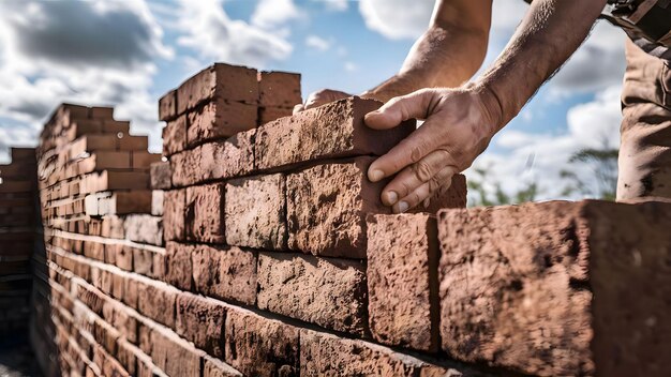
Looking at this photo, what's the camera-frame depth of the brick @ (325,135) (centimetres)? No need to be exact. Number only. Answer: 90
